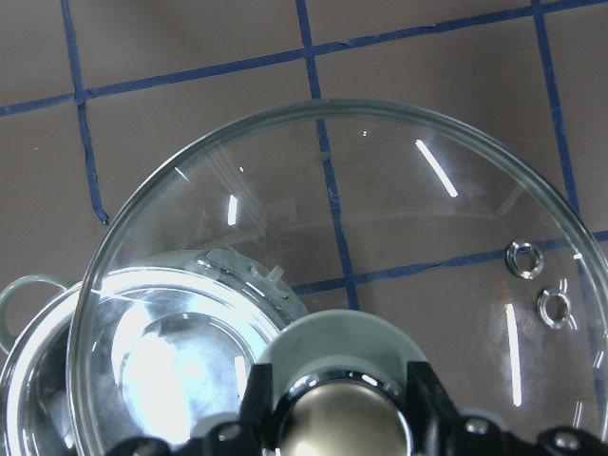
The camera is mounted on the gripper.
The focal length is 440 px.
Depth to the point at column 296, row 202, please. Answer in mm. approximately 429 mm
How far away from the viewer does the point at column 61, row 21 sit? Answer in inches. approximately 17.9 in
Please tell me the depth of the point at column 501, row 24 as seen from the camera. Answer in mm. approximately 443 mm
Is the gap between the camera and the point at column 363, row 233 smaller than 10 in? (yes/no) no
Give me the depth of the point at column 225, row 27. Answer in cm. approximately 44.9 cm
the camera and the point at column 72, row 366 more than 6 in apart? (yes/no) yes
